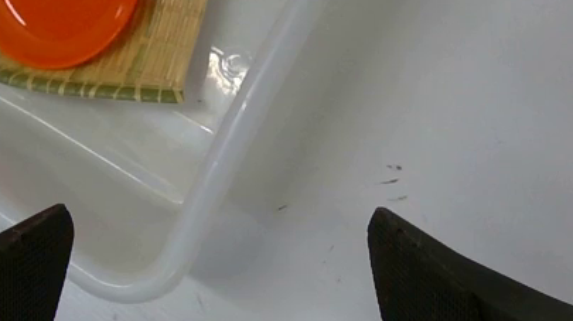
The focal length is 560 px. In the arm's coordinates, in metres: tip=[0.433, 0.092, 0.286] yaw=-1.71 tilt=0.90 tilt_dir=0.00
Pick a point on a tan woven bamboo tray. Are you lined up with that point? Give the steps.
Tan woven bamboo tray: at (145, 67)
Where the gripper would land, going straight down: (296, 178)
Gap right in the picture ~ -0.106 m
Gap up in the picture ~ 0.080 m
Picture right, in the arm's axes = (cos(yaw), sin(yaw)) = (cos(-1.71), sin(-1.71)) = (-0.139, -0.990)
Picture up, in the arm's axes = (-sin(yaw), cos(yaw)) = (0.990, -0.139)
Move = gap right * picture right + gap up * picture up = -0.106 * (-0.139, -0.990) + 0.080 * (0.990, -0.139) = (0.094, 0.094) m
New position = tip + move = (0.433, 0.092) + (0.094, 0.094) = (0.527, 0.186) m
Length of the move = sqrt(0.094**2 + 0.094**2) = 0.133 m
Lined up (within 0.02 m)? 0.133 >= 0.02, so no
